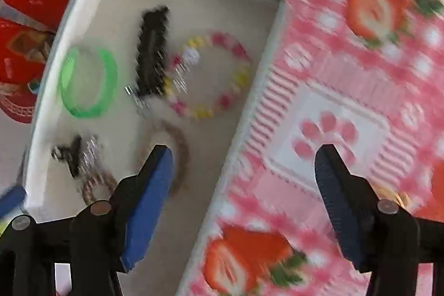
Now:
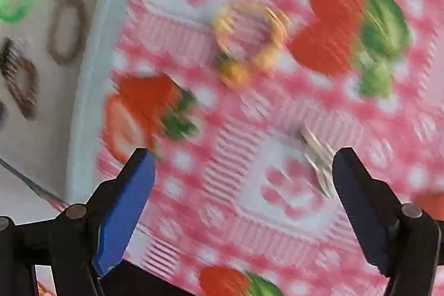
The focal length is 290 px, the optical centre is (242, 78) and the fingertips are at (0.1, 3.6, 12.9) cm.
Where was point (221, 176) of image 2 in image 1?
out of view
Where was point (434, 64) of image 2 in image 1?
out of view
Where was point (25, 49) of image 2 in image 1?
[102, 156]
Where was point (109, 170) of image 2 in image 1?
[202, 292]
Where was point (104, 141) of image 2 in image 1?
[202, 273]
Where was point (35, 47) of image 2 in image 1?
[115, 158]
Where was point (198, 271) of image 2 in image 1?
out of view
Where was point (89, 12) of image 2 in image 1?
[193, 150]
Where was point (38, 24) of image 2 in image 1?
[120, 135]
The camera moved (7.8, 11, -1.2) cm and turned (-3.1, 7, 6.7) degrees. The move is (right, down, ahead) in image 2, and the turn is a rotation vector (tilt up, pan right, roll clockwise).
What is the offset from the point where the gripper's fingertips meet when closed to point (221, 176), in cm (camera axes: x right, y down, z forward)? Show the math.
Same point in image 1: out of view, so can't triangulate
Depth by eye ≈ 20.9 cm
Right of the camera ≈ -1.6 cm
Down from the camera ≈ 7.4 cm
From the fingertips = (right, down, depth) - fingertips = (-1.6, 7.4, 20.9) - (0.1, 3.6, 12.9) = (-1.7, 3.8, 8.0) cm
If I closed now, would that point be between the fingertips? no
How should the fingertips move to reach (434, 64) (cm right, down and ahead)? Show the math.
Same point in image 1: out of view, so can't triangulate
Depth by eye ≈ 18.5 cm
Right of the camera ≈ 14.6 cm
Down from the camera ≈ -1.0 cm
From the fingertips = (right, down, depth) - fingertips = (14.6, -1.0, 18.5) - (0.1, 3.6, 12.9) = (14.5, -4.6, 5.6) cm
If I closed now, would that point be between the fingertips? no
